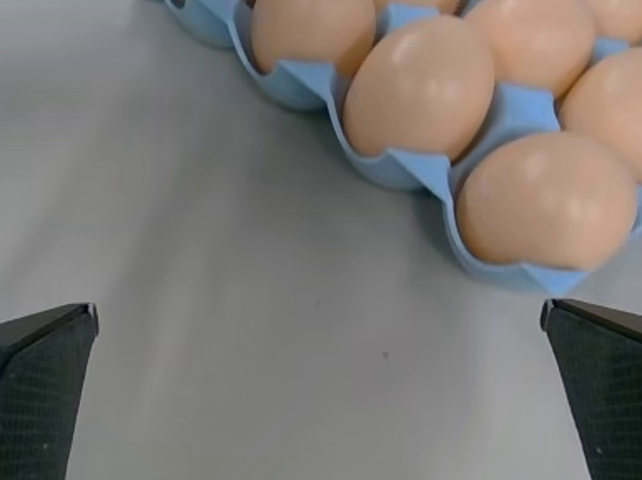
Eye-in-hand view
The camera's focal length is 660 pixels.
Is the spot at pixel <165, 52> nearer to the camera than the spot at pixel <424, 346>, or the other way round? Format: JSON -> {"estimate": "spot at pixel <424, 346>"}
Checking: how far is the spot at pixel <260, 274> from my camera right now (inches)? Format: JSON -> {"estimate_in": 7.2}
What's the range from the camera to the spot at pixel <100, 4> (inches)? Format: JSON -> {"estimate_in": 9.6}
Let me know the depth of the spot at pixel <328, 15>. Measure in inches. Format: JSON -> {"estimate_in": 7.7}
